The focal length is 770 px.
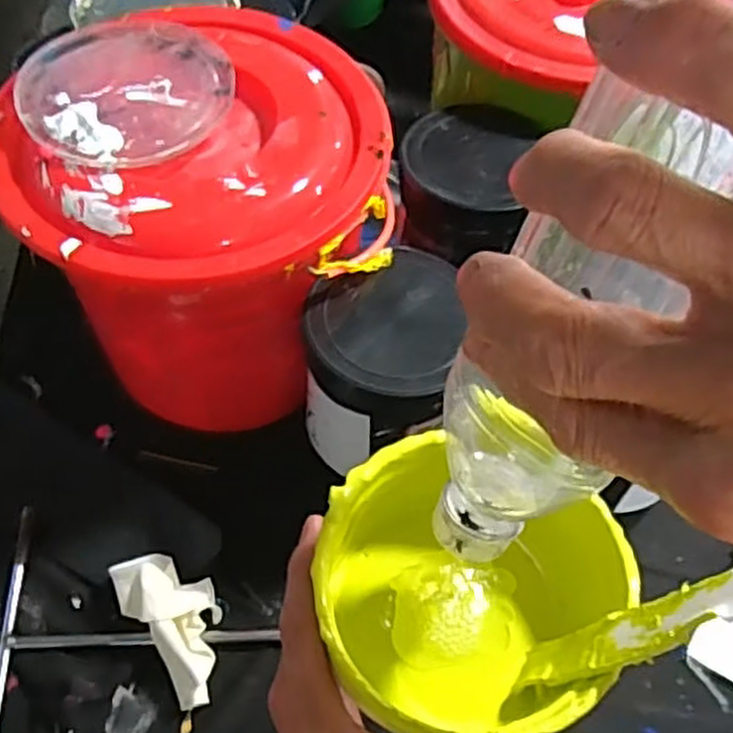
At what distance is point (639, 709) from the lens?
0.484 metres

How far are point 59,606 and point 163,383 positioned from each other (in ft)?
0.551

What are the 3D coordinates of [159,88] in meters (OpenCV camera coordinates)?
(-0.121, -0.160, 0.456)

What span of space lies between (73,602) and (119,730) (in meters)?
0.090

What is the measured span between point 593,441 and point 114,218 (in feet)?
1.017

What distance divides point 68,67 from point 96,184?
97mm

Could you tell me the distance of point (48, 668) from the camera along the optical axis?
0.467 m

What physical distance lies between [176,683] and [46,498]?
0.542 ft

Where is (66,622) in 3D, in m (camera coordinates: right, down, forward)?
(-0.202, 0.172, 0.491)

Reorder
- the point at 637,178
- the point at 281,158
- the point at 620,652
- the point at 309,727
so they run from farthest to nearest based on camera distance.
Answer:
the point at 281,158 → the point at 309,727 → the point at 620,652 → the point at 637,178

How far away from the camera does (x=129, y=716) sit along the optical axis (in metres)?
0.459

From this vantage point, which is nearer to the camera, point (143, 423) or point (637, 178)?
point (637, 178)

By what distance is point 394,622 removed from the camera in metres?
0.302

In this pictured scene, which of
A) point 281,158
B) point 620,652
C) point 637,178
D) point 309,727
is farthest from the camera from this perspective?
point 281,158

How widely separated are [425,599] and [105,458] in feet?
1.079

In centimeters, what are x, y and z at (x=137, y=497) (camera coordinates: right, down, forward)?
(-16.7, 9.5, 54.1)

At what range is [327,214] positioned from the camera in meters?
0.427

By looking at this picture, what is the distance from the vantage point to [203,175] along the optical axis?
43.7 centimetres

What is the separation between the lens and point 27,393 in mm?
579

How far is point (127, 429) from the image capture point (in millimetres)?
573

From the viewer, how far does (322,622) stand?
0.816 ft

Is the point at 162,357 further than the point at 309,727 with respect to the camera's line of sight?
Yes
